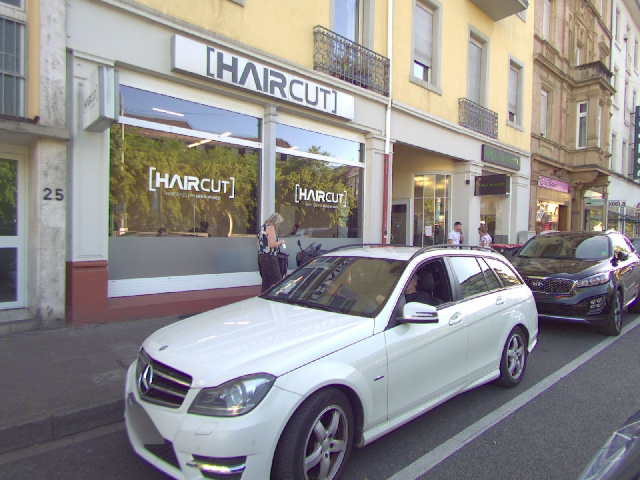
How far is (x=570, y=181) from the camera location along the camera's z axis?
18768mm

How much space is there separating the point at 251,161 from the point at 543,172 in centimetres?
1361

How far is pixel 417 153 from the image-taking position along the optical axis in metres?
13.0

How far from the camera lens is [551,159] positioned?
16.7 metres

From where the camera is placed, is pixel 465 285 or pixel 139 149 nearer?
pixel 465 285

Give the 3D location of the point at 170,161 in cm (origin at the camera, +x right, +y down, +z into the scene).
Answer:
(-433, -218, 1131)

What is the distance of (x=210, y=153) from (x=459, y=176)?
26.1 ft

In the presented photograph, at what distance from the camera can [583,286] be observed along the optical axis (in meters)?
6.25

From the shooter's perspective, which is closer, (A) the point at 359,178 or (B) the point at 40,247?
(B) the point at 40,247

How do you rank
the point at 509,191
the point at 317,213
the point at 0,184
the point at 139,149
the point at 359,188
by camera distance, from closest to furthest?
the point at 0,184 → the point at 359,188 → the point at 139,149 → the point at 317,213 → the point at 509,191

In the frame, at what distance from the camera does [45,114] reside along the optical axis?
501 cm

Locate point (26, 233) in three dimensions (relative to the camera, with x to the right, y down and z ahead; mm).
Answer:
(-4242, -88, 5608)

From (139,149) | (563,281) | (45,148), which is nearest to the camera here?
(45,148)

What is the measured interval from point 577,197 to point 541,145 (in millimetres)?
5620

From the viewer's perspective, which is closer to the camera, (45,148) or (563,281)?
(45,148)

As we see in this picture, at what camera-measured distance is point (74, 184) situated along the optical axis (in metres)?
5.31

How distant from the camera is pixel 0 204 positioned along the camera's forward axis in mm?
5401

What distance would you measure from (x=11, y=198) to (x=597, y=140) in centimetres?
2147

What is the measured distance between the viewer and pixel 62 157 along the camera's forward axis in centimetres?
515

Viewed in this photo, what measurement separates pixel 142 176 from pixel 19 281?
228 inches

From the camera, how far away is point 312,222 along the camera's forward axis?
44.1ft

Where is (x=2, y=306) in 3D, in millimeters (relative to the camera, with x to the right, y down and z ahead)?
(-4462, 904, 5458)

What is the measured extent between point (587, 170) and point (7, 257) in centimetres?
2139
